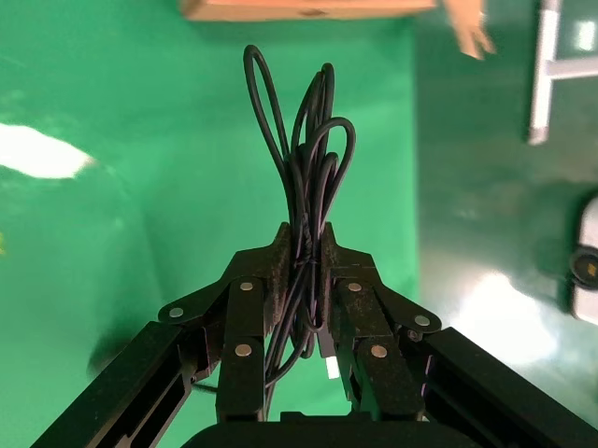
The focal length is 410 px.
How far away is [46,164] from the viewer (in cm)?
24.4

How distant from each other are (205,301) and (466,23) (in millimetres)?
357

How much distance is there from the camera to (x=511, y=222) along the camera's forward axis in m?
0.44

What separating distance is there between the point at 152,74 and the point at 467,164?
0.29m

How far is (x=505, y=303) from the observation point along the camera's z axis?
1.530 ft

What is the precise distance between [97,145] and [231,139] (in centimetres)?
8.9

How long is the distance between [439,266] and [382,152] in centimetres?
13.7

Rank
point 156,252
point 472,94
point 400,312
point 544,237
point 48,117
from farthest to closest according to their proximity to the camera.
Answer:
point 544,237
point 472,94
point 156,252
point 48,117
point 400,312

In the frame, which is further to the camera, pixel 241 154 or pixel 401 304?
pixel 241 154

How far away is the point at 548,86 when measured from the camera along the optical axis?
16.33 inches

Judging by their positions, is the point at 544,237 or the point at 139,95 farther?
the point at 544,237

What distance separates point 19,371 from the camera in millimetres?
263

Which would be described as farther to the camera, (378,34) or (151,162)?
(378,34)

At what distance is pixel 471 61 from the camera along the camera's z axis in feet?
1.21

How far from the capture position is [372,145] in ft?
1.13

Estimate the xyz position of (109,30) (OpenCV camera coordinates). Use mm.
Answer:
(-116, -119, 243)

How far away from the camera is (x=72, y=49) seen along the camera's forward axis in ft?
0.78

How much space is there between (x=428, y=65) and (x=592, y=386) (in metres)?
0.54

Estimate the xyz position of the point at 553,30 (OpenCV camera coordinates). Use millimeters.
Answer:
(239, -183, 398)

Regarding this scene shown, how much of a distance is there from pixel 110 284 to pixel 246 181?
0.12 metres

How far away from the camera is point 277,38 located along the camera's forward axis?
0.29 m

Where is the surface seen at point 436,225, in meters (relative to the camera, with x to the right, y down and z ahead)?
(0.130, 0.001, 0.395)

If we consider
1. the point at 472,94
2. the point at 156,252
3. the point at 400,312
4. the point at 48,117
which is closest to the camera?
the point at 400,312
